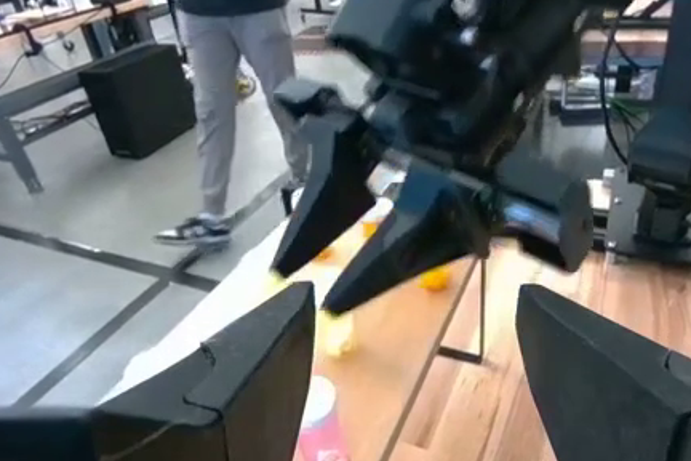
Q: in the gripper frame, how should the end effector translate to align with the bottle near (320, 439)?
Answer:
40 mm left, then 138 mm down
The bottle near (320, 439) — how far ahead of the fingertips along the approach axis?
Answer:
110 mm
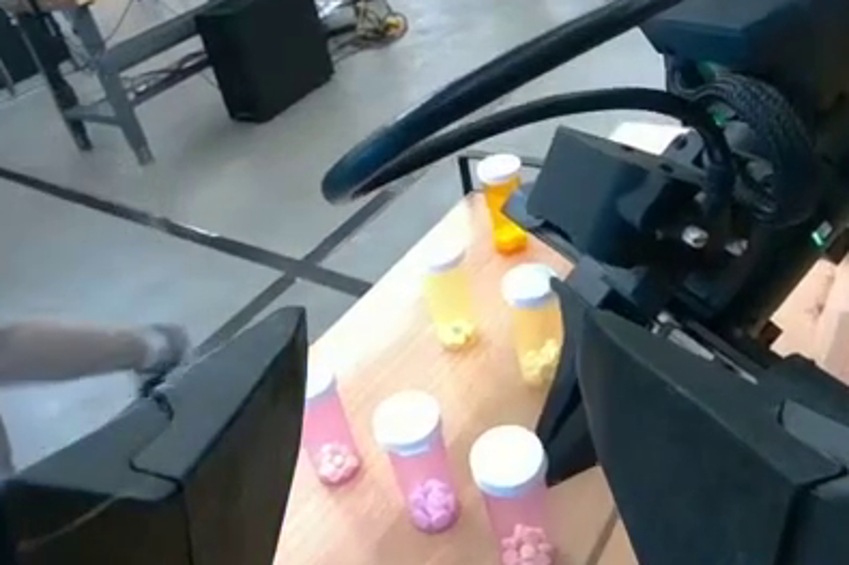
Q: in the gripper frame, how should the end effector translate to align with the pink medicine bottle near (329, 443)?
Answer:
40 mm left, then 149 mm down
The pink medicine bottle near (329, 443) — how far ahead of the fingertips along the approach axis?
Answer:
169 mm
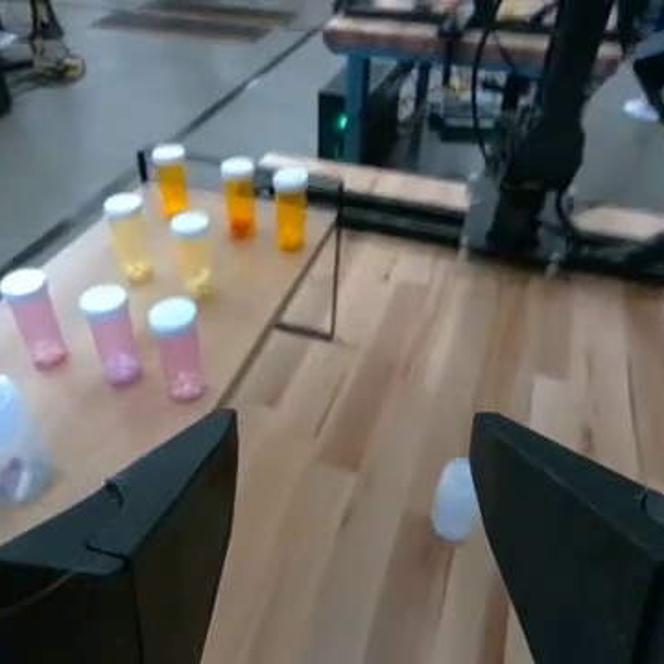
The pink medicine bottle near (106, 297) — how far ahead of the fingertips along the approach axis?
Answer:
233 mm
